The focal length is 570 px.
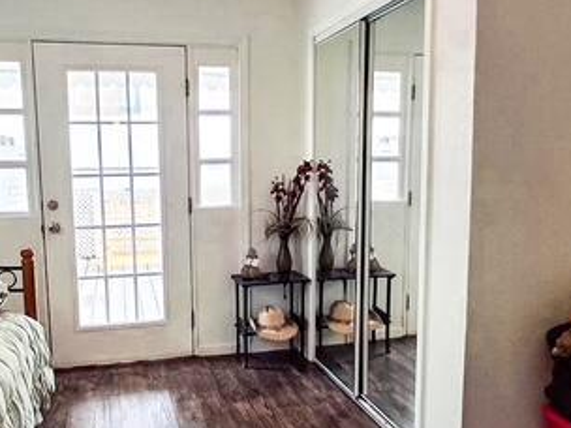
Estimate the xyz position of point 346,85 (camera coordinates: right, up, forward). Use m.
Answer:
(0.34, 0.74, 3.37)

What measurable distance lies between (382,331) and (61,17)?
2543 millimetres

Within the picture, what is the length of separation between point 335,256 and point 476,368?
139 cm

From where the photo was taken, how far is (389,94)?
2.94 m

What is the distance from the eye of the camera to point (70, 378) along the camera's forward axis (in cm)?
328

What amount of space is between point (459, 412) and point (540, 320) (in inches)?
18.3

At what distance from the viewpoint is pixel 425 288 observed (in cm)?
238

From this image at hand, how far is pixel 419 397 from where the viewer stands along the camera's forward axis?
2.43 meters

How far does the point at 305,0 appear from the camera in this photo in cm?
358

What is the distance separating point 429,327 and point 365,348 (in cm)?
80

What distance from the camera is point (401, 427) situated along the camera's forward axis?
2712mm

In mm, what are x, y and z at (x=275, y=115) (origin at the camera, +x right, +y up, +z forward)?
(-78, 623, 3679)

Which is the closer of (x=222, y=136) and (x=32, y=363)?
(x=32, y=363)

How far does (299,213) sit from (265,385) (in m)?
1.10

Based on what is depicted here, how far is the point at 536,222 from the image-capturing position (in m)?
2.19

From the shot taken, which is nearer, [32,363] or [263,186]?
[32,363]

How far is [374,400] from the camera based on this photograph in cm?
301

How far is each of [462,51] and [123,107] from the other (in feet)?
6.70

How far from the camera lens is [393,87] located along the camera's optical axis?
2.92m

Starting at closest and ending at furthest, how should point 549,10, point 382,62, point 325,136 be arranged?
point 549,10, point 382,62, point 325,136

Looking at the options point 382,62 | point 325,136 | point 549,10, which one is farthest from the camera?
point 325,136

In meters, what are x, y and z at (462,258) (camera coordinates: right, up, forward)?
(0.64, -0.17, 2.15)

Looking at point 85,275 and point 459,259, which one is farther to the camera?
point 85,275
